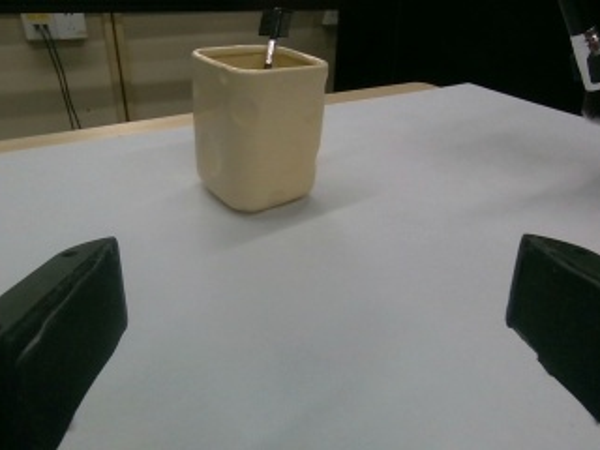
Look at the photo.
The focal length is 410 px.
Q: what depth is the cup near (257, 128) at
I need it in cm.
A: Looks like 27.3 cm.
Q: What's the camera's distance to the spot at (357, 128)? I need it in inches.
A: About 19.6 in from the camera.
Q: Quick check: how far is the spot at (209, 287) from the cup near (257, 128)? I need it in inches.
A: They're about 4.3 in apart.
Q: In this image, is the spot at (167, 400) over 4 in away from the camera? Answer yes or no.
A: Yes.
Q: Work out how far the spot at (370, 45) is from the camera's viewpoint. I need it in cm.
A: 151.6 cm or so.
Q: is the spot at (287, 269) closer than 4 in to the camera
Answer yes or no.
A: No.
